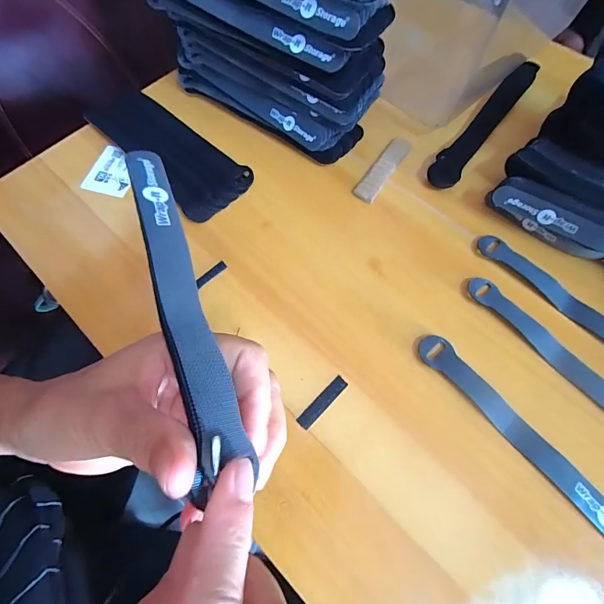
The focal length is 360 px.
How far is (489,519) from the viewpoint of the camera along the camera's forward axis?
0.780 ft

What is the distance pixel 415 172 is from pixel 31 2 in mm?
488

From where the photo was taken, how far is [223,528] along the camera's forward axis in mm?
111

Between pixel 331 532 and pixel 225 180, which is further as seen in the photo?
pixel 225 180

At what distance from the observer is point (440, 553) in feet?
0.758

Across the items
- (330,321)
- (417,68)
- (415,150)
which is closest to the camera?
(330,321)

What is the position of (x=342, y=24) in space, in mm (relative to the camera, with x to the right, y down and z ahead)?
(30, -204, 264)

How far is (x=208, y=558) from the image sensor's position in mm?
105

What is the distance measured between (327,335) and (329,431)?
0.241 feet

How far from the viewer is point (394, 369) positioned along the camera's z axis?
0.279 metres

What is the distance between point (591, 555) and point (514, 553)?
0.047 m

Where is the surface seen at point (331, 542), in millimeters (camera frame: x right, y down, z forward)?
(20, 159, 237)

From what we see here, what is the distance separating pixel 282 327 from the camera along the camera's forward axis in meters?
0.295

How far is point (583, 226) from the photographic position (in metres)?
0.292

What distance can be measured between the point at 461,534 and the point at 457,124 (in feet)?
1.181

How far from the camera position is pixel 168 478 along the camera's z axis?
0.362 feet

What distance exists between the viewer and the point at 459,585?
0.734ft

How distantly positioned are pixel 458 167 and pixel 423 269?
0.368 ft

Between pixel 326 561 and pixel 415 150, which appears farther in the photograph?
pixel 415 150

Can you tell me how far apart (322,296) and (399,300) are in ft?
0.215

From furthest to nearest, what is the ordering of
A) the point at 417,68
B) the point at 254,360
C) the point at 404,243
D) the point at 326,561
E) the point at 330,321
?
the point at 417,68, the point at 404,243, the point at 330,321, the point at 326,561, the point at 254,360

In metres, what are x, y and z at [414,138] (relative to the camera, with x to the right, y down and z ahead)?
(0.117, -0.169, 0.373)

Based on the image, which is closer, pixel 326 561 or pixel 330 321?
pixel 326 561
